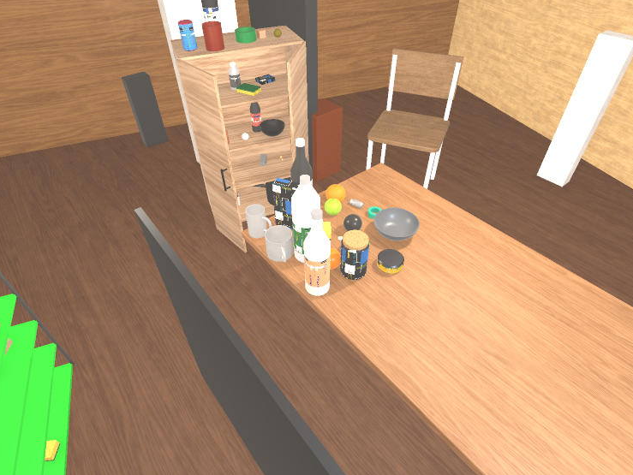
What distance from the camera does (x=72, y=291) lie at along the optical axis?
7.031ft

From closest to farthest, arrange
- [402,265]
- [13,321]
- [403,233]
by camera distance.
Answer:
[402,265]
[403,233]
[13,321]

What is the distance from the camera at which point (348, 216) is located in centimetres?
139.6

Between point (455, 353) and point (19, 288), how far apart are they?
7.479 ft

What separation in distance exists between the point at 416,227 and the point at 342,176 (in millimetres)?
1594

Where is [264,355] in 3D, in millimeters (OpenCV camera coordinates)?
(-243, 552, 1854)

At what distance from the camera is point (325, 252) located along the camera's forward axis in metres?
1.102

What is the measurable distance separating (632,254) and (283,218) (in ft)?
7.023

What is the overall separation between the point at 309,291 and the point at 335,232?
29.4cm

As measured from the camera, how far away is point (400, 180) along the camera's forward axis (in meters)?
1.664

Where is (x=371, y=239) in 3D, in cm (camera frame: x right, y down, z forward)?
(19.3, 0.6, 140.2)

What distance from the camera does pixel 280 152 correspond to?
266.5 cm

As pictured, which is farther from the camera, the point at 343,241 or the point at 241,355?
the point at 343,241

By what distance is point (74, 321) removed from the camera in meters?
2.000

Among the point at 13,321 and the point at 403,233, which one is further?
the point at 13,321

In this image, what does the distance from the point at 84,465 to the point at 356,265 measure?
4.325 ft

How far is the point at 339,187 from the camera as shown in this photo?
1.510 meters

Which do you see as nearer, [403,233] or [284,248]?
[284,248]

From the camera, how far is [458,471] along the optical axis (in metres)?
1.500

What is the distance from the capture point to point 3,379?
55.15 inches

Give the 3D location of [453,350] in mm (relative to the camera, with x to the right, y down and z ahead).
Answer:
(370, 305, 1079)

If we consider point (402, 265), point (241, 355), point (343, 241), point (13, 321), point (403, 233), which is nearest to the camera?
point (241, 355)

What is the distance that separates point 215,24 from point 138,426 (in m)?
1.819
